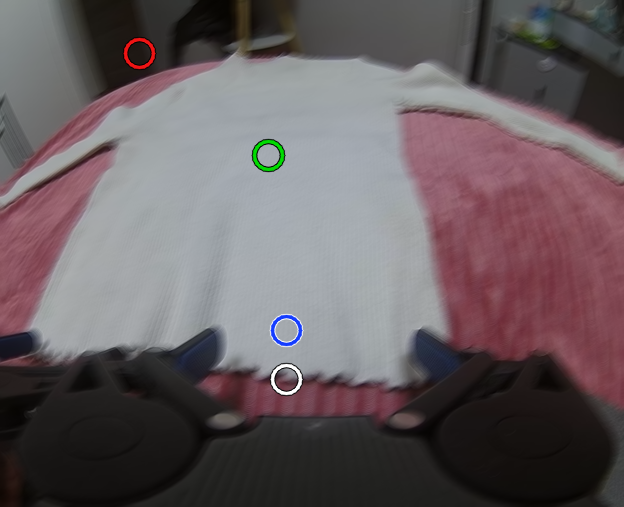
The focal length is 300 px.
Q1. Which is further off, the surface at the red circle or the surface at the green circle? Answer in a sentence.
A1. The surface at the red circle is the farther one.

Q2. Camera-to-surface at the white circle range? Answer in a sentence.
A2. It's roughly 6.7 inches from the lens.

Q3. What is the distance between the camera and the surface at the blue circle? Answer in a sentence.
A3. The surface at the blue circle sits about 7.4 inches away.

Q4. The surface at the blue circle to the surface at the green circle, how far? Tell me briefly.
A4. Just about 7.6 inches.

